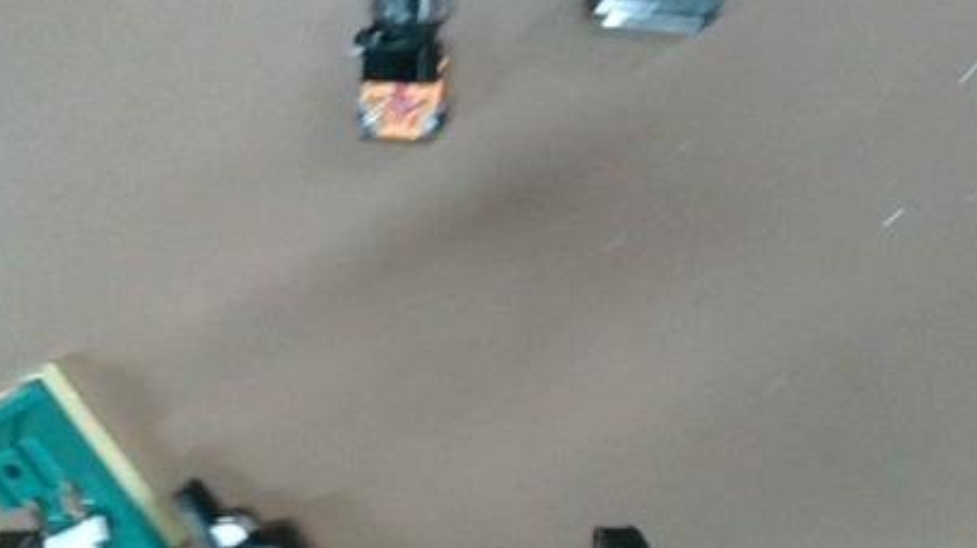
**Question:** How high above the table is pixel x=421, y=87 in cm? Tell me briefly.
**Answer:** Its height is 2.4 centimetres.

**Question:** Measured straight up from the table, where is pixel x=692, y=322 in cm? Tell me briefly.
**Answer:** Its height is 0.0 centimetres.

